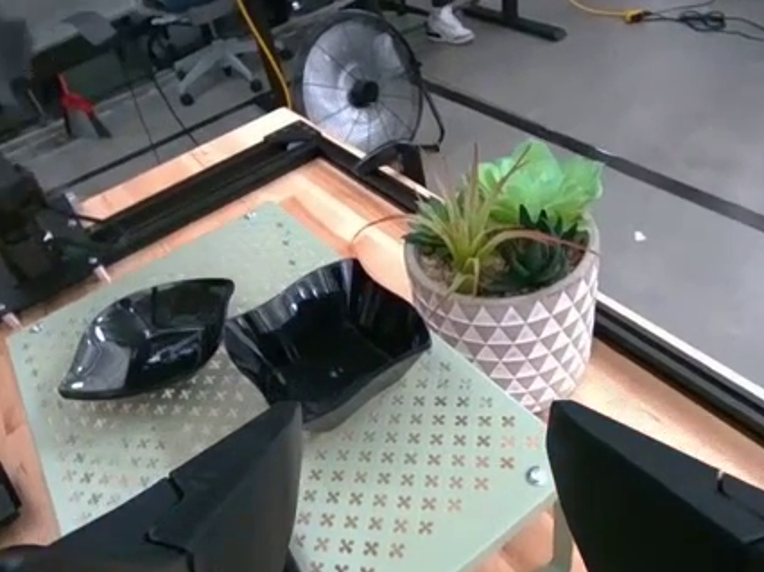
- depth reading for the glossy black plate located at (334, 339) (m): 0.32
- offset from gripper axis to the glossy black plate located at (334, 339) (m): 0.04 to the left, then 0.07 down
